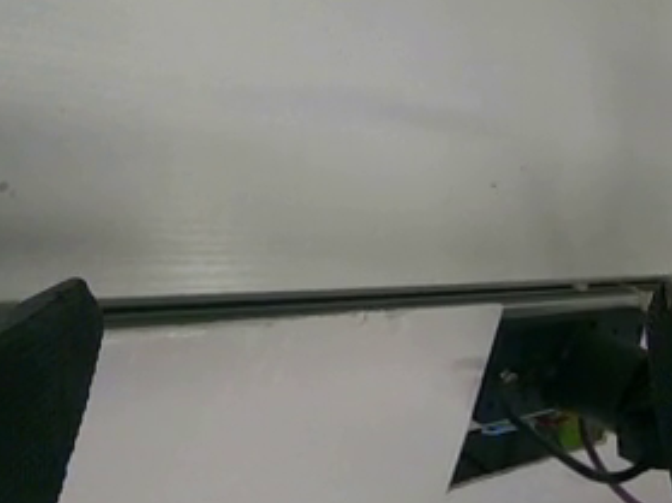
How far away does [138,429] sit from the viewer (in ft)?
1.413

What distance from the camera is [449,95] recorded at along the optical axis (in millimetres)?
502

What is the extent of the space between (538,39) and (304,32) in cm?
17.7

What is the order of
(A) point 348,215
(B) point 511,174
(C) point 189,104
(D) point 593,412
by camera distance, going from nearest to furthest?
(C) point 189,104 → (A) point 348,215 → (B) point 511,174 → (D) point 593,412

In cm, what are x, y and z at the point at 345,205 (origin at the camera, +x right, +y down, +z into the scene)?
(0.6, -2.3, 47.7)

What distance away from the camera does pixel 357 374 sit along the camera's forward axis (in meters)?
0.521

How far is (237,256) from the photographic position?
0.440 metres

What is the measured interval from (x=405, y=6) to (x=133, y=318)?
7.75 inches

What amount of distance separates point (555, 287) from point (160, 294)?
1.052 feet

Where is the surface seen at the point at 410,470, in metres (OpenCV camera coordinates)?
(0.047, 0.133, 0.588)

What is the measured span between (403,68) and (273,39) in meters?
0.086

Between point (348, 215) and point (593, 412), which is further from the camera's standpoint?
point (593, 412)

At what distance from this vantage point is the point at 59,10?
344mm

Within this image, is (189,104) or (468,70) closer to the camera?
(189,104)

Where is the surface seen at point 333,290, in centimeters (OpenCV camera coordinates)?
(0.0, 1.9, 49.3)

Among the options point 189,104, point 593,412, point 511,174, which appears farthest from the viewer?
point 593,412

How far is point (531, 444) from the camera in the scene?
680mm

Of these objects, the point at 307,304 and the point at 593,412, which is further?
the point at 593,412

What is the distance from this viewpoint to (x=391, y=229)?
50.8cm

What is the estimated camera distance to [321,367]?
49.9 cm

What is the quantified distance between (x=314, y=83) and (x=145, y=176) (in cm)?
9.3

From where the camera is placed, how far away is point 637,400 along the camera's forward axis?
61.3 cm

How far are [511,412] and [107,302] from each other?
32.9 cm
